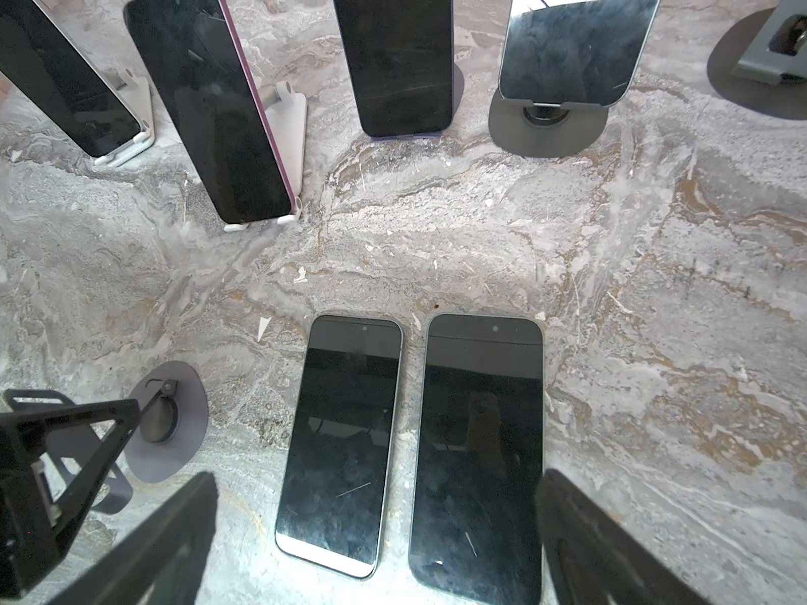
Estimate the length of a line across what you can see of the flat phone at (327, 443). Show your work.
True span ~ 6.8 cm
Opposite edges: (291, 440), (388, 450)
Apparent span = sqrt((388 - 291)**2 + (450 - 440)**2) = 98 px
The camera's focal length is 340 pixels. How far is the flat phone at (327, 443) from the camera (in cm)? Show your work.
Distance from the camera = focal length * true span / apparent span = 340 * 6.8 / 98 = 23.6 cm
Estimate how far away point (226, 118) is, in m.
0.244
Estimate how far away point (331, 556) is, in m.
0.212
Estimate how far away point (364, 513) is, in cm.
21.0
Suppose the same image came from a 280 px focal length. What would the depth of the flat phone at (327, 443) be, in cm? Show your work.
Distance from the camera = focal length * true span / apparent span = 280 * 6.8 / 98 = 19.4 cm
